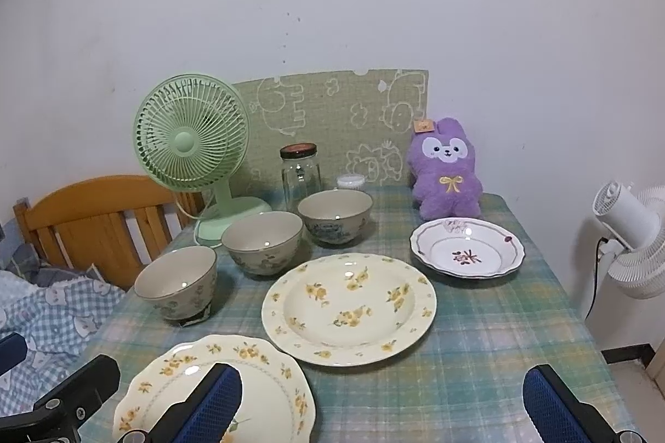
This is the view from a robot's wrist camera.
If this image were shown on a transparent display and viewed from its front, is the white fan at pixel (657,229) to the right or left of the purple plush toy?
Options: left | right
right
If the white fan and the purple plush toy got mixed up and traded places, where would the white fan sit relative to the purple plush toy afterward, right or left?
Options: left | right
left
